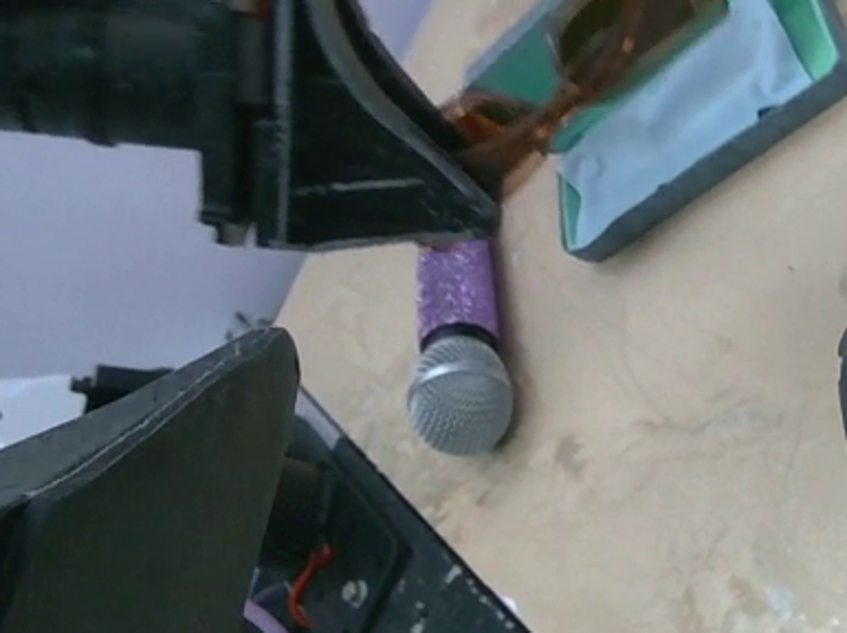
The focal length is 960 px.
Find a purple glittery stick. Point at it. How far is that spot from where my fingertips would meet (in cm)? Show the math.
Where the fingertips would meet: at (555, 404), depth ≈ 14.8 cm
Purple glittery stick: at (456, 267), depth ≈ 50.1 cm
Ahead = object depth - fingertip depth = 50.1 - 14.8 = 35.3 cm
Right of the fingertips ≈ -5.6 cm
Down from the fingertips ≈ -1.0 cm
Distance = √(ahead² + right² + down²) = √(35.3² + (-5.6)² + (-1.0)²) = 35.8 cm
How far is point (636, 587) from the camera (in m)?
0.366
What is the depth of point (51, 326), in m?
0.728
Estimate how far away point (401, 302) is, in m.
0.607
